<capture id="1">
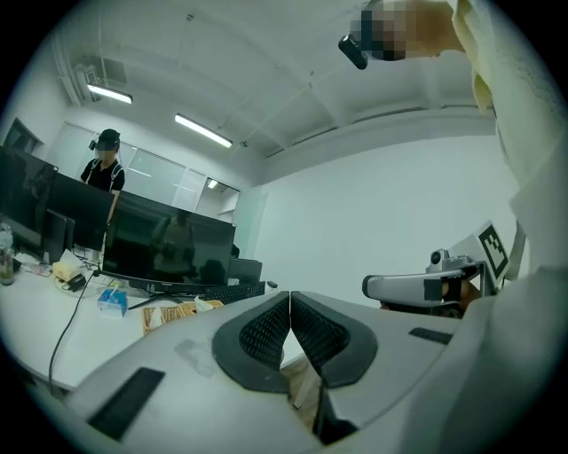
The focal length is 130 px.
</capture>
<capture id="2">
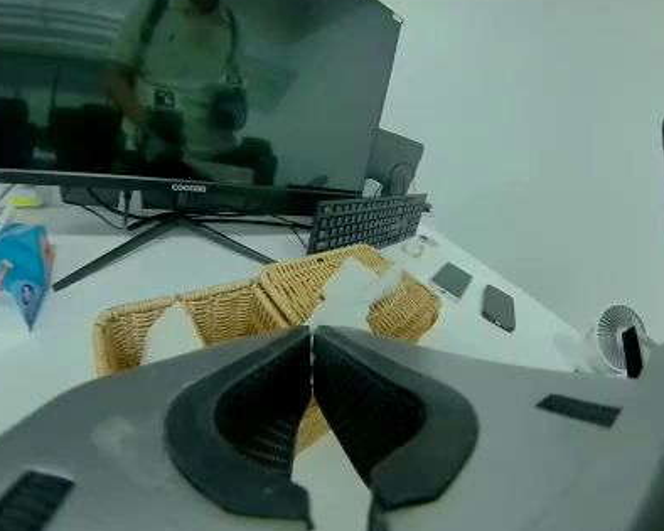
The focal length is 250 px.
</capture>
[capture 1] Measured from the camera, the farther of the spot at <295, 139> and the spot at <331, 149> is the spot at <295, 139>.
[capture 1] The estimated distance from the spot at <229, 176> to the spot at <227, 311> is 355 cm.
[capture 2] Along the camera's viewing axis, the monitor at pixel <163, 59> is 18 cm out.
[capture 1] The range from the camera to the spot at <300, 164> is 253 cm.
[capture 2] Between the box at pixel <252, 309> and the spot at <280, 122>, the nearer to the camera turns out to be the box at pixel <252, 309>.
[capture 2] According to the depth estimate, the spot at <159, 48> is 17 cm from the camera.
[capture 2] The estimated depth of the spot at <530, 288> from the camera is 113 cm.
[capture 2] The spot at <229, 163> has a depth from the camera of 30 cm.
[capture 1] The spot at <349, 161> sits 169 cm from the camera.
